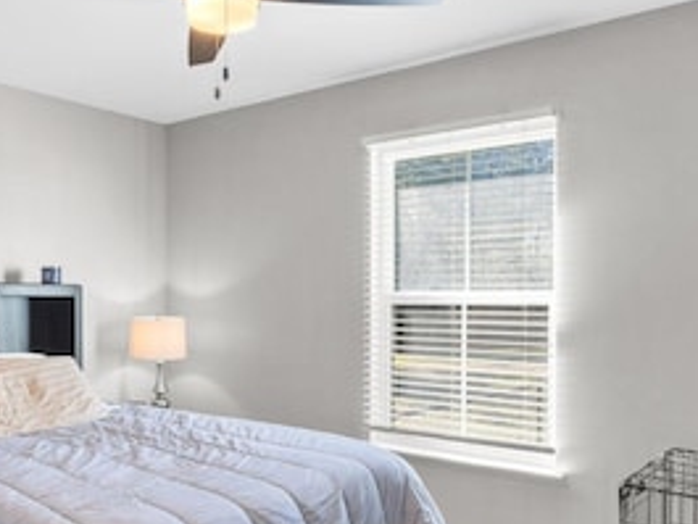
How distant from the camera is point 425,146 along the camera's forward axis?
375 cm

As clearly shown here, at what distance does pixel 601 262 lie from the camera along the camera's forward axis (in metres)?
3.22

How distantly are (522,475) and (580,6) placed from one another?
77.5 inches

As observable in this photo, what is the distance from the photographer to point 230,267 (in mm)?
4349

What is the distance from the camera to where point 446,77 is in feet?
12.0

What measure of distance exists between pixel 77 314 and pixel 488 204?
220 centimetres

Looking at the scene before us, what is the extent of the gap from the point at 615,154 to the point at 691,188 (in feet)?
1.05

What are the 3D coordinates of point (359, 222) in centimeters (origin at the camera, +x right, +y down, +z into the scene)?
(3, -20, 388)

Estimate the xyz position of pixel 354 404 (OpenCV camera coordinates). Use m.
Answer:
(0.01, 0.76, 3.84)

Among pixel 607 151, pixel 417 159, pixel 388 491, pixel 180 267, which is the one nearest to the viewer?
pixel 388 491

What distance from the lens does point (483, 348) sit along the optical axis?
3561 mm

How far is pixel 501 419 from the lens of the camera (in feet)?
11.4

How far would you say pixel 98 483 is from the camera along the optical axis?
1950 mm

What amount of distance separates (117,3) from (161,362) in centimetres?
227

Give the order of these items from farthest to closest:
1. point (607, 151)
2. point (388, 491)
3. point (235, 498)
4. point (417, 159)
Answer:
point (417, 159) > point (607, 151) > point (388, 491) > point (235, 498)

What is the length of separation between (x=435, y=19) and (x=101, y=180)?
7.22 feet

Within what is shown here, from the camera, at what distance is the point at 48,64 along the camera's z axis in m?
3.49

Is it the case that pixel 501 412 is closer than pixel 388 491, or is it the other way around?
pixel 388 491

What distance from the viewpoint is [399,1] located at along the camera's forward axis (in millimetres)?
2279

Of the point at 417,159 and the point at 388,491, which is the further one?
the point at 417,159

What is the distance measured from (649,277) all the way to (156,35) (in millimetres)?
2301

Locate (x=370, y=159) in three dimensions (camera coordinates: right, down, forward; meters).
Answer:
(0.08, -0.52, 3.87)
